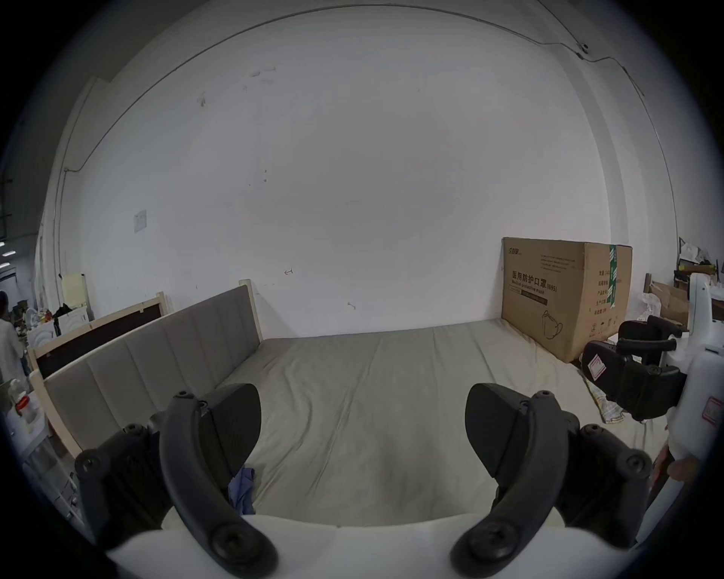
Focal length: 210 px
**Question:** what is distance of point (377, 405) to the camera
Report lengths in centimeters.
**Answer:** 61.5

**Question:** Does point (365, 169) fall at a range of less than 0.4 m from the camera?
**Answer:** No

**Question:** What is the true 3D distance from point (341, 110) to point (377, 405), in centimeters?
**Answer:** 142.3

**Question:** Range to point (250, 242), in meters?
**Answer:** 1.119

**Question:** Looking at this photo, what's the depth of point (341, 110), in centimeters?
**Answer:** 92.9

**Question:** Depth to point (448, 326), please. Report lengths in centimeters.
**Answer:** 115.7

